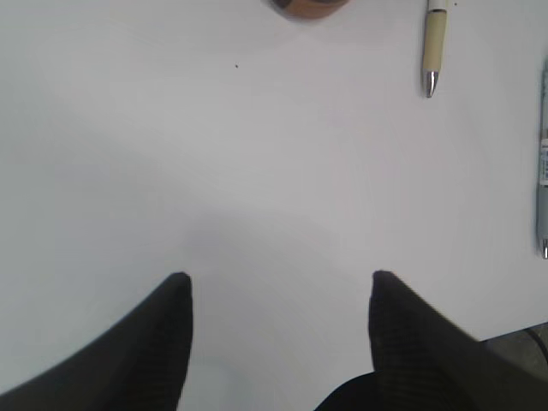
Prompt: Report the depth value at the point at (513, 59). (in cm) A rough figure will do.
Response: It's about 30 cm away.

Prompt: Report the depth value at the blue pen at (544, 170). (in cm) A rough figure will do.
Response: It's about 31 cm away.

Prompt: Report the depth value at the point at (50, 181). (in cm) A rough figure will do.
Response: It's about 23 cm away.

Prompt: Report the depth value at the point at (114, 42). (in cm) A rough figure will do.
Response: It's about 23 cm away.

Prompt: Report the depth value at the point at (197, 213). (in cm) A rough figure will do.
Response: It's about 25 cm away.

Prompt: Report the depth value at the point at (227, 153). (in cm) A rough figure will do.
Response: It's about 25 cm away.

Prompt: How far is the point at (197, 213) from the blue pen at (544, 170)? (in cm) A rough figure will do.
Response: Straight line: 25 cm.

